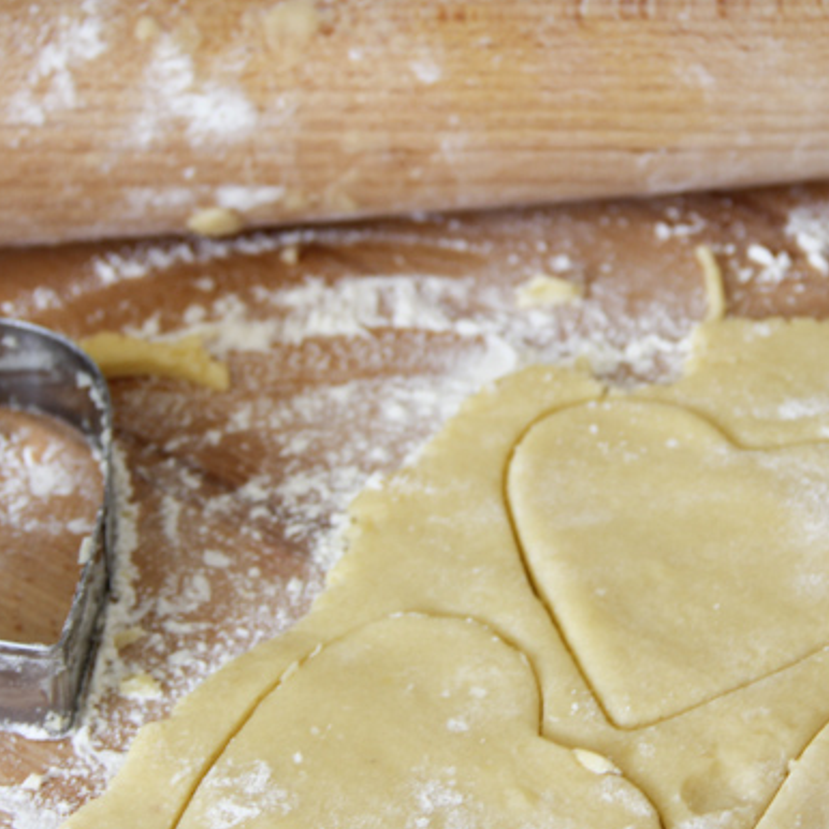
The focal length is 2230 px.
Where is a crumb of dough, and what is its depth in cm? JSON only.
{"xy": [155, 359], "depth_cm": 36.5}
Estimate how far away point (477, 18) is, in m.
0.366
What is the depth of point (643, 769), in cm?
30.4
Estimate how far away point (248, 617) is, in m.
0.330
